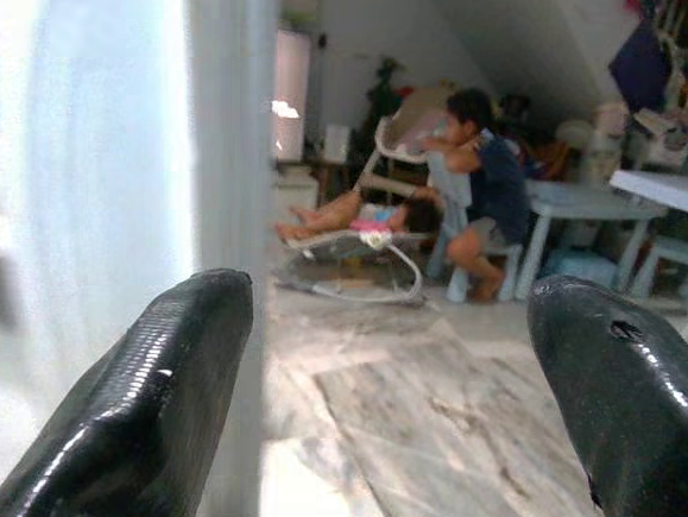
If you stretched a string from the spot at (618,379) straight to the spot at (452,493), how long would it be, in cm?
Approx. 118.9 cm
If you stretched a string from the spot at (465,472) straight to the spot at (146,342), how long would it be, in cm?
Approx. 126.5 cm
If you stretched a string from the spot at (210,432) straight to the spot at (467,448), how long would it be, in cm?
Approx. 130.7 cm
